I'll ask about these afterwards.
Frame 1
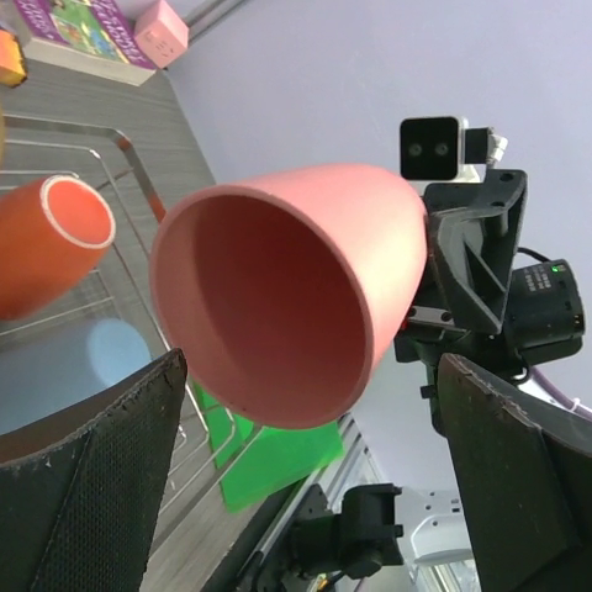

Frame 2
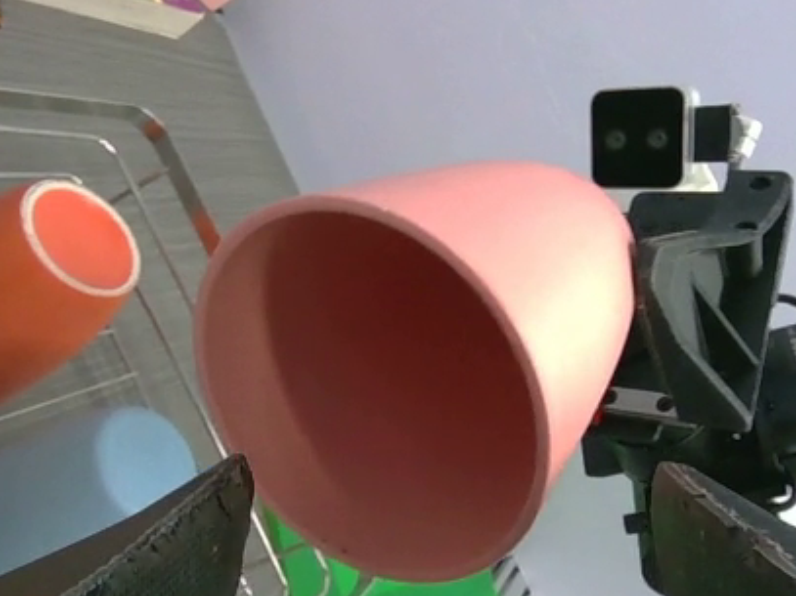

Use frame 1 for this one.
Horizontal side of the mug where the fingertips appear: right
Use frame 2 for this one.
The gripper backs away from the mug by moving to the right.
